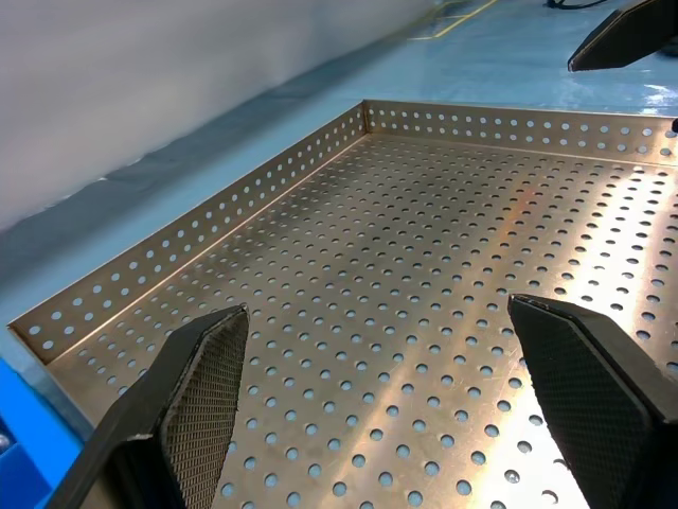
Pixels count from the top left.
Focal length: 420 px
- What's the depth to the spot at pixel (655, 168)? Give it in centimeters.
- The spot at pixel (655, 168) sits about 32.5 cm away.
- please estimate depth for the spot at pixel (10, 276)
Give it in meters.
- It's about 0.380 m away.
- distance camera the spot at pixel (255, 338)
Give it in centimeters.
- I'd say 25.7 cm.
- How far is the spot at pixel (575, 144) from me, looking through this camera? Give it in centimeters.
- Close to 35.4 cm.
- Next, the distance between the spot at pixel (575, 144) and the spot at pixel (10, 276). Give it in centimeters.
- Roughly 52.4 cm.
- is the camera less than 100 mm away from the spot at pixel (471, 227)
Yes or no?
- No
